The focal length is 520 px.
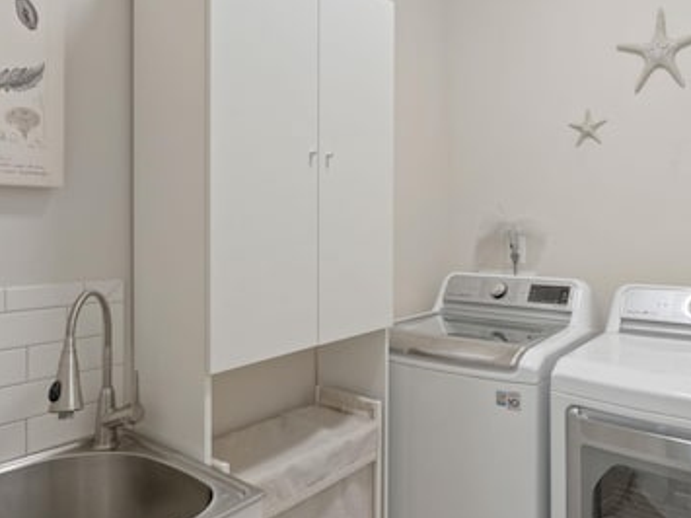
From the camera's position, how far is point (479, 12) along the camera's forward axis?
2.45 m

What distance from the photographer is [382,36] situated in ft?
5.43

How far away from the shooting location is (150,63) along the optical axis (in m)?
1.37

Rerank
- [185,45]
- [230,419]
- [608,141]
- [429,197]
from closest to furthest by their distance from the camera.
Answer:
[185,45] < [230,419] < [608,141] < [429,197]

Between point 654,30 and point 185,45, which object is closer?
point 185,45

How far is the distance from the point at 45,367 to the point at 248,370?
541 mm

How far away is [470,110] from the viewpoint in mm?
2510

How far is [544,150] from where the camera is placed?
2.26 m

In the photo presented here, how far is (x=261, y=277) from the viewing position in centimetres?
133

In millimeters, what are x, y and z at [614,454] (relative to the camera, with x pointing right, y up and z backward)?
(728, -527, -1320)

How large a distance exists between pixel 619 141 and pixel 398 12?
1136mm

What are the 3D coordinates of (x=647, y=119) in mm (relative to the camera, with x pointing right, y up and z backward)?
(1240, 571, -1942)

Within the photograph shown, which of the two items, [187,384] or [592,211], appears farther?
[592,211]

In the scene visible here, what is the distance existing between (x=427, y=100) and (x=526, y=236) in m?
0.82

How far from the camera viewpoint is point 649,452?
1238mm

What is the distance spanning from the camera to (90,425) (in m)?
1.43

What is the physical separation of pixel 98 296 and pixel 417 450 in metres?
1.09

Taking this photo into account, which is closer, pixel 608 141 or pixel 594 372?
pixel 594 372

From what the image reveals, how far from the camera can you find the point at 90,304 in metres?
1.42

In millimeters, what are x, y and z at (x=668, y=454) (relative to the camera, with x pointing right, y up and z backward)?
(809, -489, -1203)

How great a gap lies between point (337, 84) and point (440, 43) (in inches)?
52.0

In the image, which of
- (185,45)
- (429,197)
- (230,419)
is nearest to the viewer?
(185,45)

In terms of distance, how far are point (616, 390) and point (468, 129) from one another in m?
1.59
